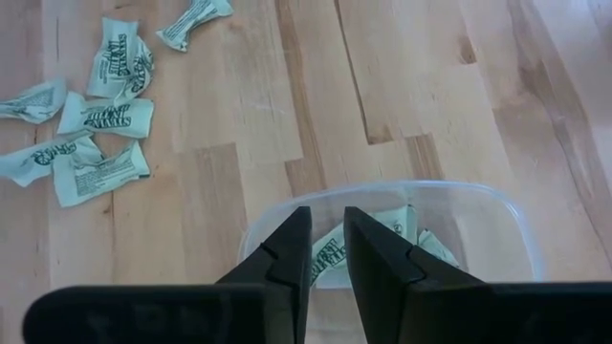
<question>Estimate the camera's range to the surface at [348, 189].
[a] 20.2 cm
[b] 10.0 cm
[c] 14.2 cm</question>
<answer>[a]</answer>
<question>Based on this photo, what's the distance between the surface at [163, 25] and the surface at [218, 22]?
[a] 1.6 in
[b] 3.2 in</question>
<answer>[a]</answer>
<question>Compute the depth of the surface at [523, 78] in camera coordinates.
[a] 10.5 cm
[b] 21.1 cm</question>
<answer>[b]</answer>
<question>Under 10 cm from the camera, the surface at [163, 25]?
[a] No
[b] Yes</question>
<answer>[a]</answer>
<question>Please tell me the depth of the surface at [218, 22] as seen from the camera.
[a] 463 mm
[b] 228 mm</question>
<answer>[b]</answer>
